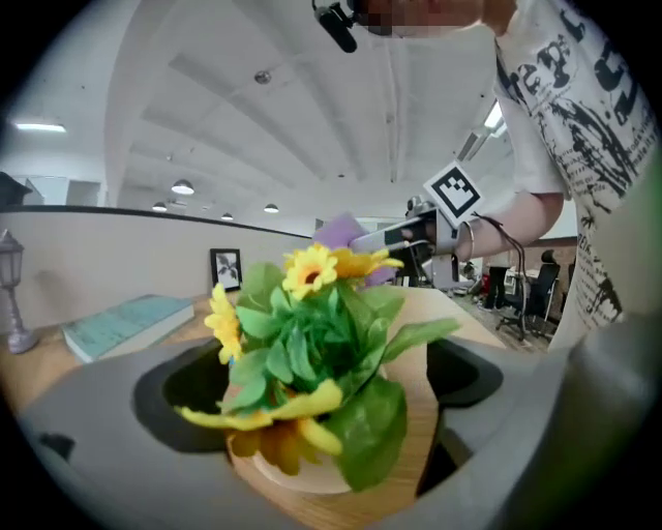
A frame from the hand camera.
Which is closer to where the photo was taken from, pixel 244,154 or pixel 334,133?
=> pixel 334,133
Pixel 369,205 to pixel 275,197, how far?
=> 3.53 meters
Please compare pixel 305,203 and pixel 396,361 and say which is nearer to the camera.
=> pixel 396,361
